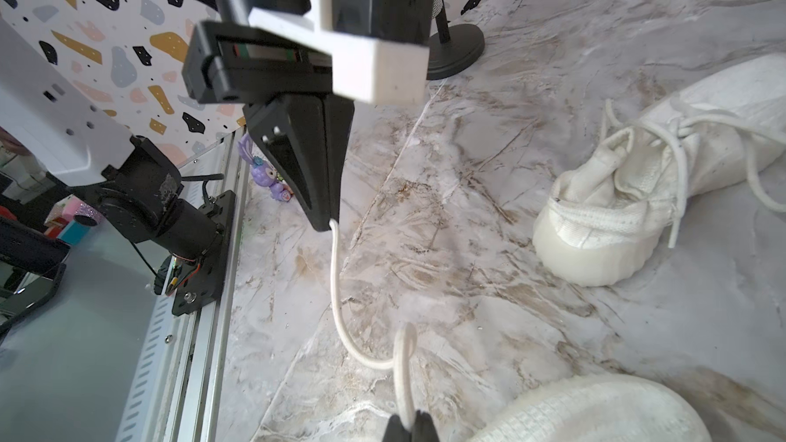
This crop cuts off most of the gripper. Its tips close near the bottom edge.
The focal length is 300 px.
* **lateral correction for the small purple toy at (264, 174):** left
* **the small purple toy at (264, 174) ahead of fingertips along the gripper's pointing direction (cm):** 34.0
